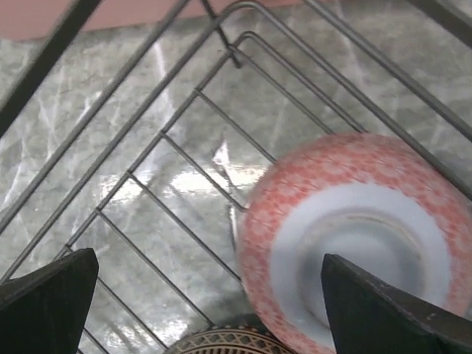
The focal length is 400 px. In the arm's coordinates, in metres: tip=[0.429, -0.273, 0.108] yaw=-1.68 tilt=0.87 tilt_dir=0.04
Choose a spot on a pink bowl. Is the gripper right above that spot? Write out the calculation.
Pink bowl: pixel (357, 196)
Going straight down, the gripper lands at: (241, 239)
Error right in the image ≈ 0.055 m
Error up in the image ≈ 0.025 m
Image right, in the arm's axes = (cos(yaw), sin(yaw)) = (cos(-1.68), sin(-1.68)) = (-0.109, -0.994)
Image up, in the arm's axes = (-sin(yaw), cos(yaw)) = (0.994, -0.109)
Move = error right × image right + error up × image up = 0.055 × (-0.109, -0.994) + 0.025 × (0.994, -0.109) = (0.019, -0.057) m
New position = tip + move = (0.429, -0.273) + (0.019, -0.057) = (0.448, -0.330) m
Length of the move = √(0.019² + (-0.057)²) = 0.060 m
Lined up (within 0.02 m)? 0.060 ≥ 0.02, so no
